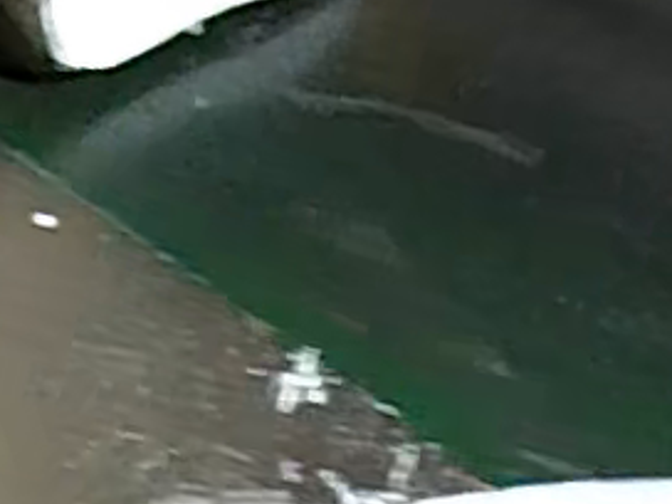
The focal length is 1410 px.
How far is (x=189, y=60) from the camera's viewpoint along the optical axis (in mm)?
677

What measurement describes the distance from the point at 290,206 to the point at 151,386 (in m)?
0.171

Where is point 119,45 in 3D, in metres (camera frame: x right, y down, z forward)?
(-0.098, -0.094, 0.632)

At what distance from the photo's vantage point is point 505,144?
0.638m

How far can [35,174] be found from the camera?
56.4cm

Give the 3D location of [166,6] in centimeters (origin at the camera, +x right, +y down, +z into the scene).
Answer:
(-7.8, -11.4, 64.7)

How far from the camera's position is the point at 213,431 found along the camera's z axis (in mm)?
483

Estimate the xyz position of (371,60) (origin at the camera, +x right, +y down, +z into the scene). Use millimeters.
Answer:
(22, -119, 883)

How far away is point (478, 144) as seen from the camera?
0.634m

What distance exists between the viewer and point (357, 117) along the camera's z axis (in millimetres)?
634

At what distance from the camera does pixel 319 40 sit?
0.754 metres

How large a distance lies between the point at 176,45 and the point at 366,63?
238 millimetres

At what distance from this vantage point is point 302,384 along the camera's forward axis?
491 millimetres

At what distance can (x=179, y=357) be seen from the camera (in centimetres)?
50.4
